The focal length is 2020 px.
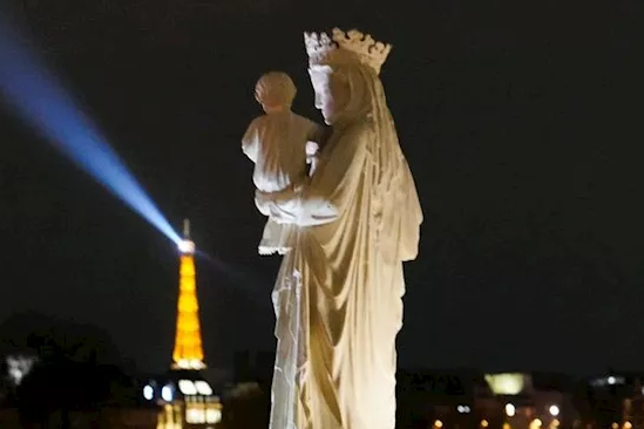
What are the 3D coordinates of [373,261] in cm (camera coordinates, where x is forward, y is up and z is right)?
(974, -23, 25)

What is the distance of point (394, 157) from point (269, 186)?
0.65m

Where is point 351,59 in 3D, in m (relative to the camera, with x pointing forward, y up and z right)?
(9.84, 0.75, 0.14)

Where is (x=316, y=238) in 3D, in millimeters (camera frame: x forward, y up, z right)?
(9697, -115, -28)

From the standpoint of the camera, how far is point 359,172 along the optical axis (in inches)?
380

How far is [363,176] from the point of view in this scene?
9.69 metres

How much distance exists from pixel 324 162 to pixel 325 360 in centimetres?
95

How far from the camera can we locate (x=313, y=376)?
9.64 metres

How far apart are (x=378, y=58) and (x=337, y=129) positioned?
414mm

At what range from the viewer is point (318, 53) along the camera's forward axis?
9878 millimetres

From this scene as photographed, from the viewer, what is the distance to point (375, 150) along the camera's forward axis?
9.77 m

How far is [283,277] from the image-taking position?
32.2 feet

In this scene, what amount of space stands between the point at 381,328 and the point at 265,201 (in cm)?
84

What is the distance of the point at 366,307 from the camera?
969cm

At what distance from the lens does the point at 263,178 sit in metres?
9.77

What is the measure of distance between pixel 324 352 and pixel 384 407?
0.41 m

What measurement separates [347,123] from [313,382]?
1261 millimetres

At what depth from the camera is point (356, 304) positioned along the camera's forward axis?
31.7ft
